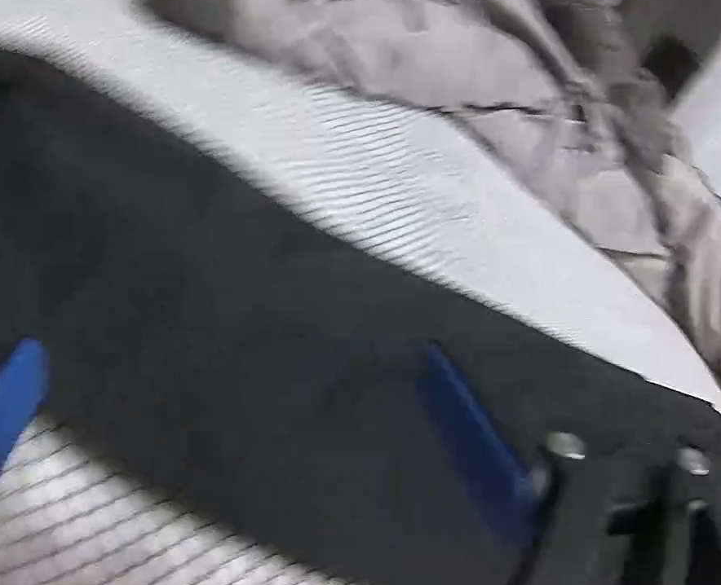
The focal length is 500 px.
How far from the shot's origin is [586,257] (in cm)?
76.0

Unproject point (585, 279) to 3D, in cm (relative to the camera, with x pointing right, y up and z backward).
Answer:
(33.7, 0.7, -70.6)

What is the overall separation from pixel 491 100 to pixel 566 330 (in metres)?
0.38

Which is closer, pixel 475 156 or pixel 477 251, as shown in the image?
pixel 477 251

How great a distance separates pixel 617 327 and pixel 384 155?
43.0 cm

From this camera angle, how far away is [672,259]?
0.82m

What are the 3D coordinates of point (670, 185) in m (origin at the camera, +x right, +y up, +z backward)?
(0.604, 0.166, -0.825)

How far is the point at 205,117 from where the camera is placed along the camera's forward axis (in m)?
0.41

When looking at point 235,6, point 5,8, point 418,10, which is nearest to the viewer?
point 5,8

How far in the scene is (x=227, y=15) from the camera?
0.47 meters

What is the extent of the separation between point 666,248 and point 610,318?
10.96 inches

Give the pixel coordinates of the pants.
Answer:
(165, 210)

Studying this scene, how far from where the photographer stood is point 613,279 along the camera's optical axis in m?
0.79

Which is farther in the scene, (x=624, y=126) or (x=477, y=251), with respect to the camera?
(x=624, y=126)

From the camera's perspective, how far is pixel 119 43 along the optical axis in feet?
1.32

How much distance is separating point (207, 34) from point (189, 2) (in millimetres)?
42

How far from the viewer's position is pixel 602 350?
0.60 meters

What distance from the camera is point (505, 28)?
2.480ft
